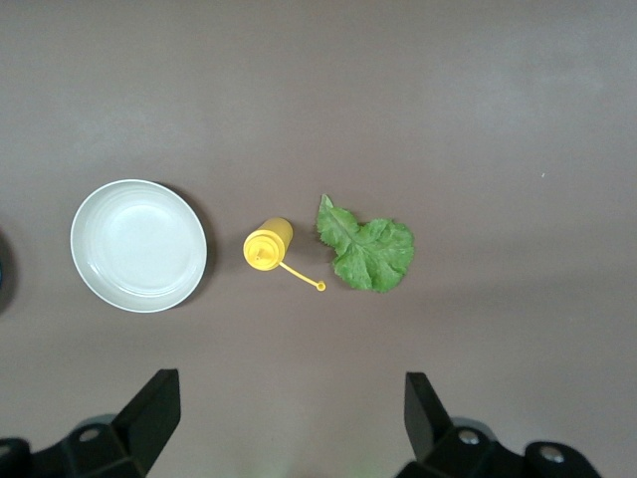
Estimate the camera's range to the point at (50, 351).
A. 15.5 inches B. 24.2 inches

B.

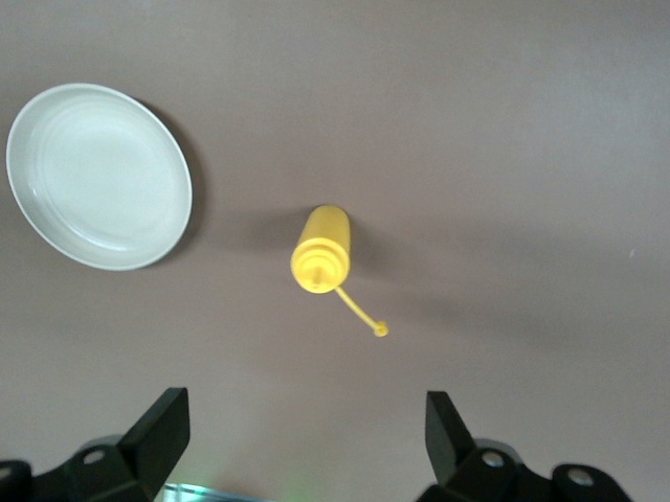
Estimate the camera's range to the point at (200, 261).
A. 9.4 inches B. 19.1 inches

B.

